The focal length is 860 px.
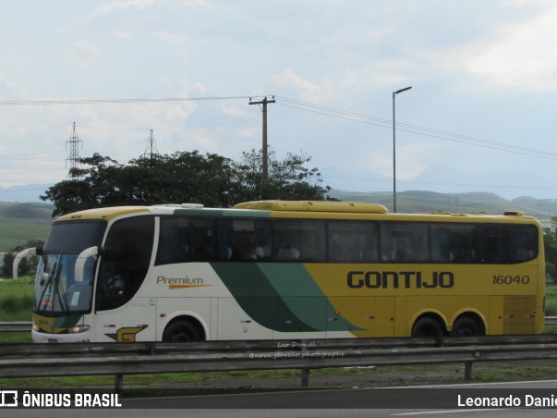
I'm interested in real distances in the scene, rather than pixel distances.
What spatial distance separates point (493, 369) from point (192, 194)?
2312 centimetres

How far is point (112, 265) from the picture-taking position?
17651 mm

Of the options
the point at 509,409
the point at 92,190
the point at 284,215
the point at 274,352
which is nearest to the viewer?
the point at 509,409

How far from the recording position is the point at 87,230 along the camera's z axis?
17837 mm

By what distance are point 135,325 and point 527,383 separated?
25.8 ft

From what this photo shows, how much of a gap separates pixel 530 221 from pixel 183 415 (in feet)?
45.7

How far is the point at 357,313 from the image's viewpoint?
2003 cm

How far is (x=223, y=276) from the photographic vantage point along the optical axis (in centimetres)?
1872

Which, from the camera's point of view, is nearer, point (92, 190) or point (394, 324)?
point (394, 324)

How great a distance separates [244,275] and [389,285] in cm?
365

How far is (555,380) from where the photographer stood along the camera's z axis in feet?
51.0

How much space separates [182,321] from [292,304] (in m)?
2.58

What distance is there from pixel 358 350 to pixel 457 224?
7551mm

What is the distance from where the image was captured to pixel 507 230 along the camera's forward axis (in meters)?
21.9

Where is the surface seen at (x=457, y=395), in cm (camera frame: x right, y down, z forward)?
(275, 286, 1317)

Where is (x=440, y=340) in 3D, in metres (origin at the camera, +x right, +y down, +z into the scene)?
(3.26, 2.66, 17.32)

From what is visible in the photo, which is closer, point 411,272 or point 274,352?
point 274,352

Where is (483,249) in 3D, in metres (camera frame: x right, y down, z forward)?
(5.14, 1.01, 21.54)

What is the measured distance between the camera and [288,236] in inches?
767

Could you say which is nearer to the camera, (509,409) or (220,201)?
(509,409)

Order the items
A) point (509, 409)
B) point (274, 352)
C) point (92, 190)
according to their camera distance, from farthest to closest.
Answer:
point (92, 190), point (274, 352), point (509, 409)

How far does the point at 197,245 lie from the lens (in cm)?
1858

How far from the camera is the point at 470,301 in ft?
69.6
